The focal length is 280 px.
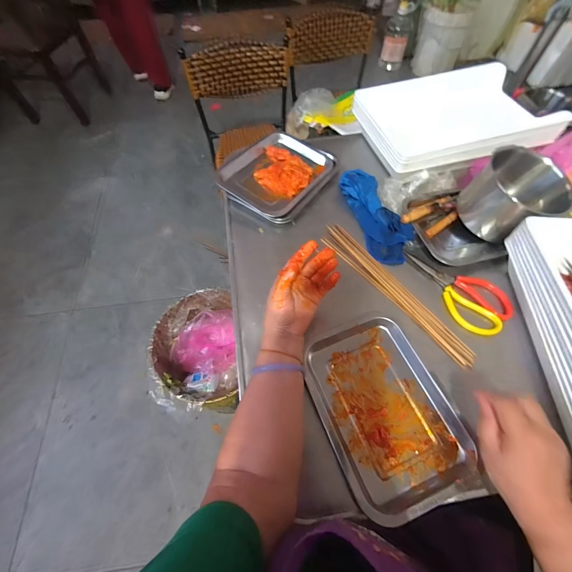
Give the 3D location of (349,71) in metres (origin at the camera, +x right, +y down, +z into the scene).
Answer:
(0.462, -1.568, 2.076)

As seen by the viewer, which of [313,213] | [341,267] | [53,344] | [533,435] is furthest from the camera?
[53,344]

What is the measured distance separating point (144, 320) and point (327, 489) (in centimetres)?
98.7

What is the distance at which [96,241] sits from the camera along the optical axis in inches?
52.41

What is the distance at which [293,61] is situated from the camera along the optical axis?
1184 millimetres

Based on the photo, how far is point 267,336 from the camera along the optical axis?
0.413 m

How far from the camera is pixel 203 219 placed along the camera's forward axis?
1.364m

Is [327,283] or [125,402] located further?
[125,402]

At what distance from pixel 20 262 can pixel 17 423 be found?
2.414 feet

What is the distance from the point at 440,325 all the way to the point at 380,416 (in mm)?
190

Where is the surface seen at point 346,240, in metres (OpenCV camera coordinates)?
(0.123, -0.093, 0.576)

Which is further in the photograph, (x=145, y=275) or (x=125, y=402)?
(x=145, y=275)

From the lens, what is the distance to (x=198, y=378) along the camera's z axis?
2.414 feet

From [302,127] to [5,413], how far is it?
1.566 meters

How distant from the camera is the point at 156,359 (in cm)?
71.8

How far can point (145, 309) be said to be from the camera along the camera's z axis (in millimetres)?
1152

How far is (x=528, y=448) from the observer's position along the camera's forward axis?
0.951ft

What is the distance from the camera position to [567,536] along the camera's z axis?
0.879 feet

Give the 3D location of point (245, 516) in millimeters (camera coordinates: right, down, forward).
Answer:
(-40, 225, 278)

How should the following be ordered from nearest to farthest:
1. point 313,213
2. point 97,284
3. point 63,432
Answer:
1. point 313,213
2. point 63,432
3. point 97,284

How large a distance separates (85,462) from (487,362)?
115.1cm

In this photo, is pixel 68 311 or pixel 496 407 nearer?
pixel 496 407

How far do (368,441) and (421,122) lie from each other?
792 millimetres
